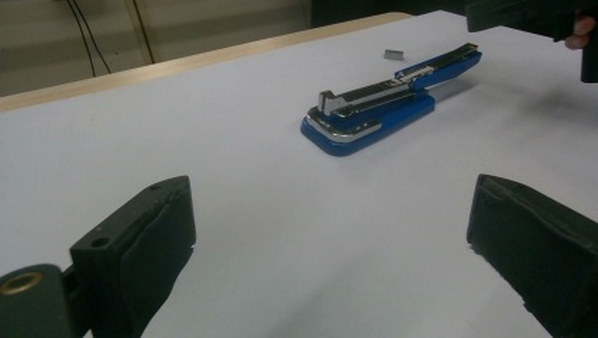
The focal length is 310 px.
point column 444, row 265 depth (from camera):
17.4 centimeters
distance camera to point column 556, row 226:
6.6 centimeters
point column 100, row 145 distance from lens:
25.5 centimeters
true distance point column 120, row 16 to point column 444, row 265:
145.0 centimeters
